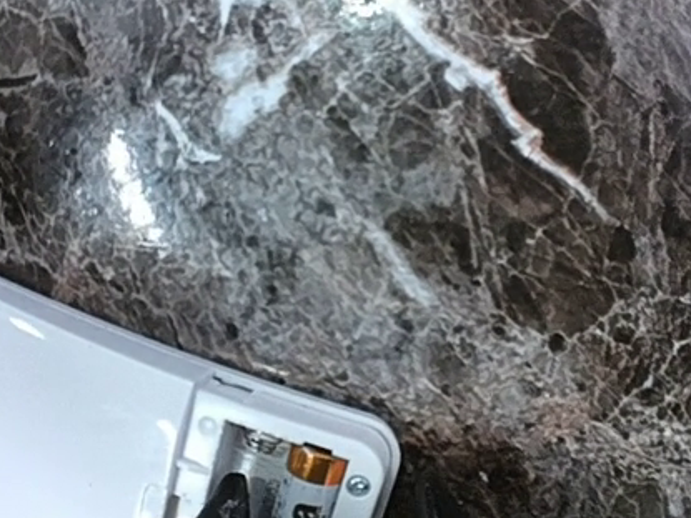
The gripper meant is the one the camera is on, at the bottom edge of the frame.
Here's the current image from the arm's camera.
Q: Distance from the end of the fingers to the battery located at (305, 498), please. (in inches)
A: 0.4
